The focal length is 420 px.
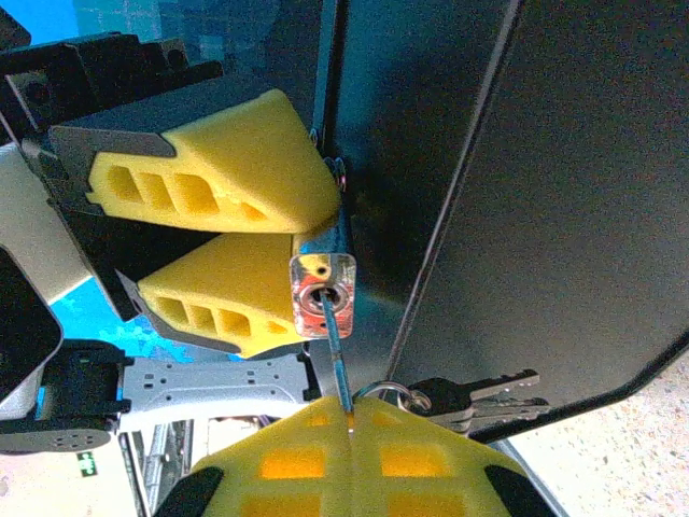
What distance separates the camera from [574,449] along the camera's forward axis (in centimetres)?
28.6

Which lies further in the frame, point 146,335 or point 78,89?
point 146,335

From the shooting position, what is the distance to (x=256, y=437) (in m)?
0.07

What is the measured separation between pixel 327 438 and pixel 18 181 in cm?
12.5

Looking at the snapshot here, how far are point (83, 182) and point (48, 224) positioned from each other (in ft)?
0.13

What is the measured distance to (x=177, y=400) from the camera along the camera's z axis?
43.5 cm

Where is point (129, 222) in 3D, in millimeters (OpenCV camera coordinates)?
(-73, -14, 142)

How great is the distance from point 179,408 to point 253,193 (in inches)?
16.19

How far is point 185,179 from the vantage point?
101mm

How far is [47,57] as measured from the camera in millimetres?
121

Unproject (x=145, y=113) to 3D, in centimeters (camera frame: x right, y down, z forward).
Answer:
(-5.0, -3.7, 10.4)

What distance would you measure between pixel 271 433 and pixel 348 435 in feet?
0.04

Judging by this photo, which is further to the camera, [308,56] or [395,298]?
[308,56]

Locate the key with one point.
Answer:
(336, 361)

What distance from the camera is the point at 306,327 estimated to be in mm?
105

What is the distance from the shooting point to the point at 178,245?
150 mm

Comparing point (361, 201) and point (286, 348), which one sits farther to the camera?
point (286, 348)

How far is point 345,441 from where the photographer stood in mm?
70
